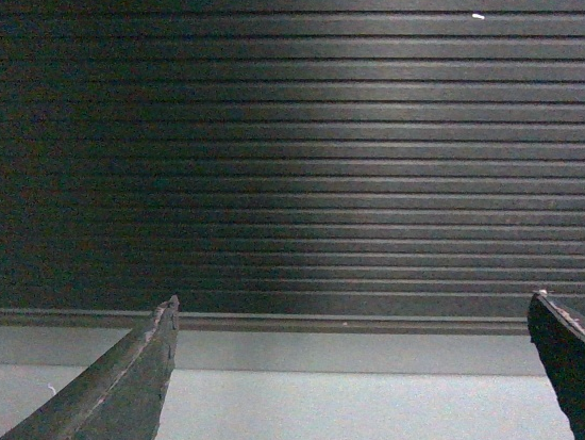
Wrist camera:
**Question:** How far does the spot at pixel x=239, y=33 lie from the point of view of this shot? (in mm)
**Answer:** Roughly 462 mm from the viewpoint.

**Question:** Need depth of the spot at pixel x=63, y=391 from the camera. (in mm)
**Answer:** That's 73 mm.

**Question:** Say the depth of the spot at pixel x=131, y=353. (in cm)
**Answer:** Somewhere near 8 cm.

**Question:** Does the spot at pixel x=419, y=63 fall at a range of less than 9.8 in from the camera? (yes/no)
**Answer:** No

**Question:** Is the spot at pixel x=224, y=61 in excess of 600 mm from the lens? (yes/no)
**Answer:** No

